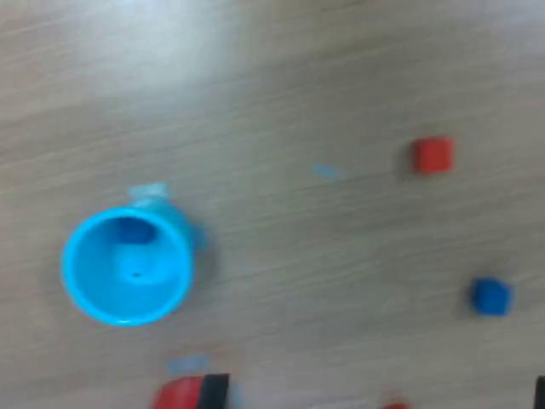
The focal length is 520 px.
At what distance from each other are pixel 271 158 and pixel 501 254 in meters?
0.23

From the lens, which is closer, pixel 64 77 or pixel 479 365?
pixel 64 77

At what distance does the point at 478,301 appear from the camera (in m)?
0.49

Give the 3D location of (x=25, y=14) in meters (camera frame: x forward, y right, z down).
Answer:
(0.433, -0.202, -0.158)

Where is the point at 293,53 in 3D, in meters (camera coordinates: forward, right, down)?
(0.442, 0.018, -0.129)

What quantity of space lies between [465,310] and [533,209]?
11.3 centimetres

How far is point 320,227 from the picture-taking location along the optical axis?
48.1 centimetres

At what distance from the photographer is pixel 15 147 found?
1.515 feet

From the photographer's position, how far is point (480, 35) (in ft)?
1.44

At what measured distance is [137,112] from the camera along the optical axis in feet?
1.49

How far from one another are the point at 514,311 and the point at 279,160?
26.9cm

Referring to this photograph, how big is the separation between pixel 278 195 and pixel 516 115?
21.8cm

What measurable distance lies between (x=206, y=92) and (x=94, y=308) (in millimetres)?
202

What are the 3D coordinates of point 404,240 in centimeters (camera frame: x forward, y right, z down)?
(48.5, 12.4, 3.2)

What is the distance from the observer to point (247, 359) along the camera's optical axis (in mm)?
516

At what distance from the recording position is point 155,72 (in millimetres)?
446

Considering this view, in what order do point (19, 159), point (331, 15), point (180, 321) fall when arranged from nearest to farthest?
point (331, 15) < point (19, 159) < point (180, 321)

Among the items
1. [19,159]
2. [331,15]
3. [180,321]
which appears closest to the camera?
[331,15]

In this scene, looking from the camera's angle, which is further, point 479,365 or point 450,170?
point 479,365

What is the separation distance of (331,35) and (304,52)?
26mm

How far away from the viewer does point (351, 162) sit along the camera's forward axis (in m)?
0.47

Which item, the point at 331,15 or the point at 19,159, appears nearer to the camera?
the point at 331,15

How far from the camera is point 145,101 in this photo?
0.45 metres
